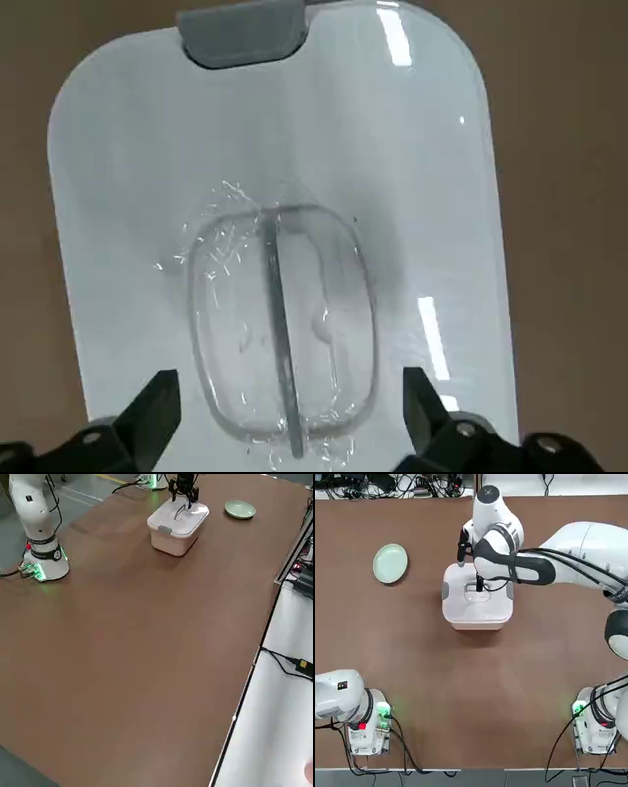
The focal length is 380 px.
> From the gripper's perspective, how far above or below its aim is the lid at (128, 246)? Round it.
5 cm up
> Are the gripper fingertips closer than 8.8 cm to the upright handle at (280, 334)? (Y/N)
Y
> How far should the hand move laterally to line up with the lid at (128, 246)? Round it.
9 cm left
> What's the approach-axis offset to the lid at (128, 246) from the fingertips? Round it.
Roughly 5 cm
